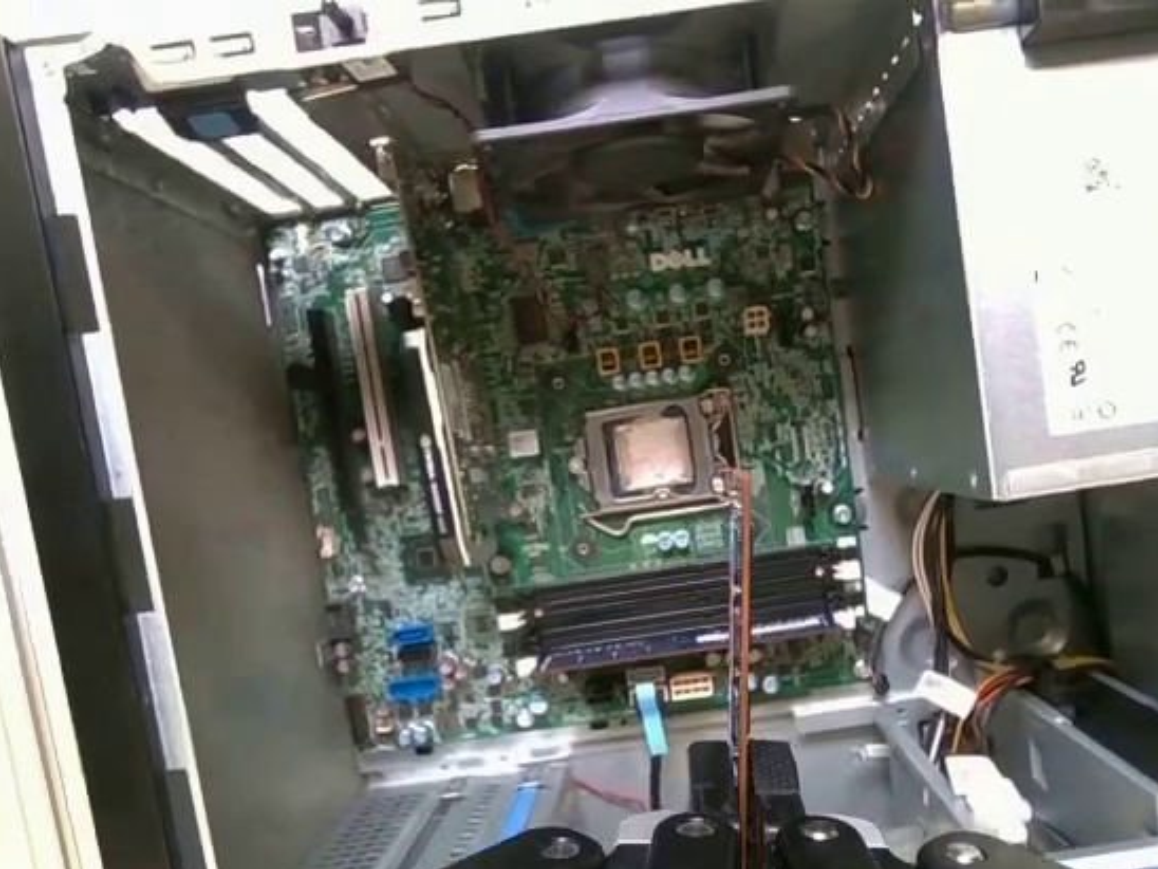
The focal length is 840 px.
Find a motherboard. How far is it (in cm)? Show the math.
Pixel: (531, 402)
Opposite edges: (307, 471), (841, 401)
Size in pixels = √((841 - 307)² + (471 - 401)²) = 539 px
Actual size ≈ 24.3 cm
Depth = focal length · actual size / size in pixels = 840 · 24.3 / 539 = 37.9 cm
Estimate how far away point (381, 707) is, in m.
0.377
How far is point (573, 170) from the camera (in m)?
0.268
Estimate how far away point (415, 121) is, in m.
0.284
